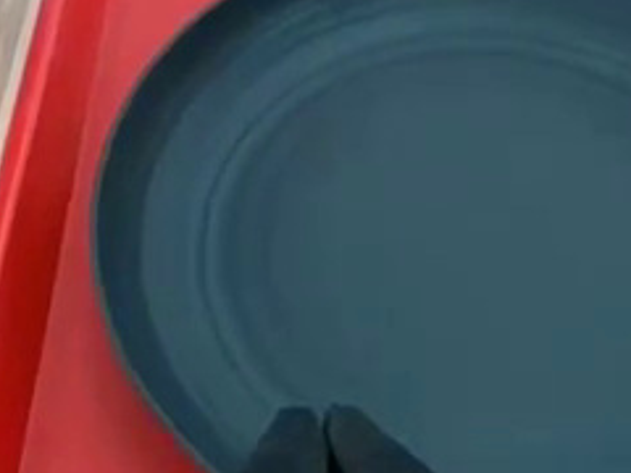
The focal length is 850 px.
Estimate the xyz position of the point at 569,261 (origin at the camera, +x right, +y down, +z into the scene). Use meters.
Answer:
(0.081, 0.009, 0.287)

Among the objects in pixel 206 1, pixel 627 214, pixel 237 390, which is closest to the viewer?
pixel 237 390

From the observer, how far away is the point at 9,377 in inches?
10.29

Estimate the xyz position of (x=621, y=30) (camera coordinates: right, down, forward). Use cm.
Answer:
(11.3, -7.6, 34.0)

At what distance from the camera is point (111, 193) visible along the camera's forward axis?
0.277m

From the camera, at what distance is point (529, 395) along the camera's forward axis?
258 mm

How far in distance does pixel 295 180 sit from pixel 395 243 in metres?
0.044

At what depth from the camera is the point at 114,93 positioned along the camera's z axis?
1.138ft

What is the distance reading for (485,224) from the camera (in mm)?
296

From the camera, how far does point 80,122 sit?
336 millimetres

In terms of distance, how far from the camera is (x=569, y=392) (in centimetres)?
25.8

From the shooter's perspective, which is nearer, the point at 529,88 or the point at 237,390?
the point at 237,390

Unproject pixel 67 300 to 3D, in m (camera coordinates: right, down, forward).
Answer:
(-0.087, 0.022, 0.289)

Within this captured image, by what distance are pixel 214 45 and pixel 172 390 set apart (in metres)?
0.136

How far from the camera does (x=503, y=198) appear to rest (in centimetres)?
30.3

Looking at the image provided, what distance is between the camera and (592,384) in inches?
10.21

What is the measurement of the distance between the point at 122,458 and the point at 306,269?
86mm

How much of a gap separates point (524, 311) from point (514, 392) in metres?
0.029

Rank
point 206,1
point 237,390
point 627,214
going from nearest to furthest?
point 237,390 → point 627,214 → point 206,1

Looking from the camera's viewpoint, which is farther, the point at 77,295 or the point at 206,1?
the point at 206,1

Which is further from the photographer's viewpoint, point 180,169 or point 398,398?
point 180,169

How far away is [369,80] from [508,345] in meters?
0.122
